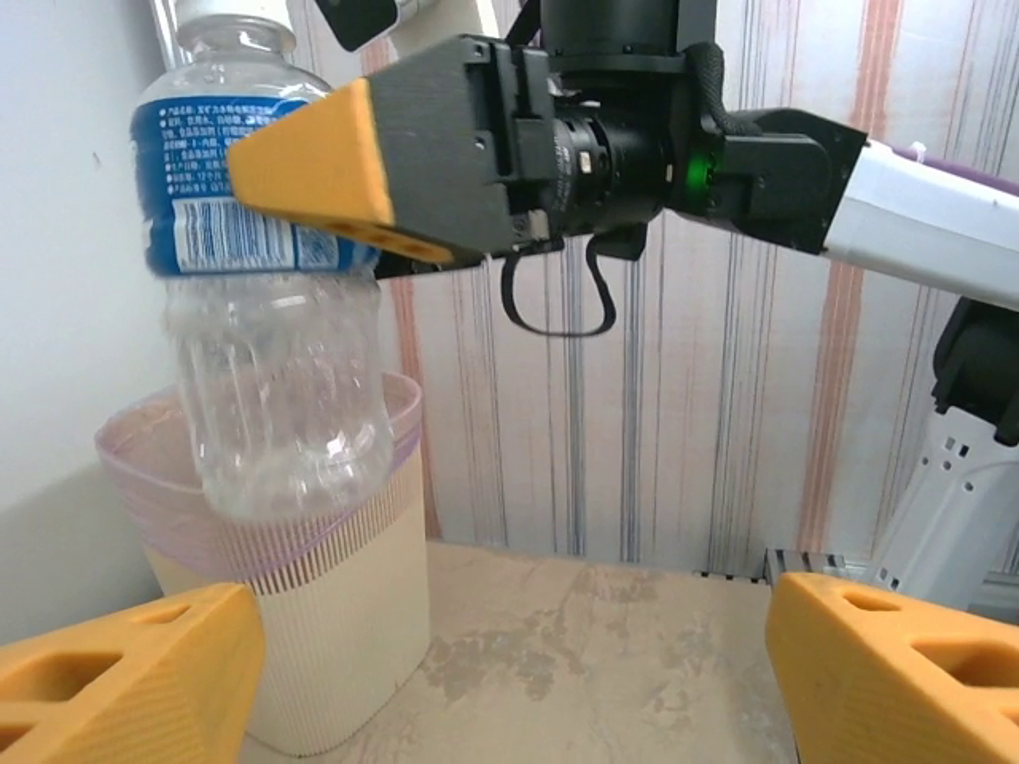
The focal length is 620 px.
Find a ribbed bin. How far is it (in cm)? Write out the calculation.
Position in the image: (338, 581)
Opposite edges: (160, 579), (425, 560)
Apparent size = √((425 - 160)² + (579 - 560)²) = 266 px
Actual size ≈ 24.2 cm
Depth = focal length × actual size / apparent size = 620 × 24.2 / 266 = 56.4 cm
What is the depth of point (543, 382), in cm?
80.8
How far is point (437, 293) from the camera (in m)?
0.805
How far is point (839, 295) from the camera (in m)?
0.669
